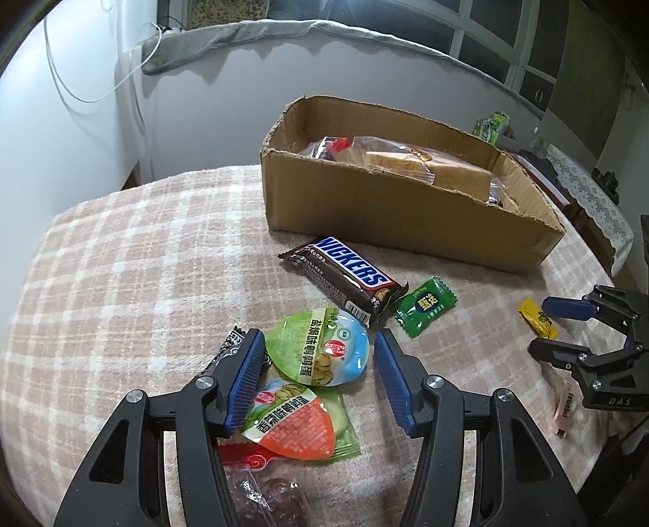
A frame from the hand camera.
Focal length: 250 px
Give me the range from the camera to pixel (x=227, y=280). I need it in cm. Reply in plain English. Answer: As far as I can tell, pixel (x=227, y=280) is 15.1 centimeters from the camera.
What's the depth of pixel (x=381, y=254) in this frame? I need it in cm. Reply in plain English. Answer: Along the camera's viewing axis, pixel (x=381, y=254) is 17.8 centimeters out.
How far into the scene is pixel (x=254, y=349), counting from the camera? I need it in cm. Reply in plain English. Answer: In this image, the depth of pixel (x=254, y=349) is roughly 10.1 centimeters.
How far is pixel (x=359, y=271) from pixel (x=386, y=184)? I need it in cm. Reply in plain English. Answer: The distance from pixel (x=359, y=271) to pixel (x=386, y=184) is 5.2 centimeters.
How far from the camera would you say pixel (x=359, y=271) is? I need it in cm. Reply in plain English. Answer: Pixel (x=359, y=271) appears at a camera distance of 14.1 centimeters.
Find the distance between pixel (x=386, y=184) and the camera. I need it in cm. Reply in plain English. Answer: The distance between the lens and pixel (x=386, y=184) is 13.3 centimeters.
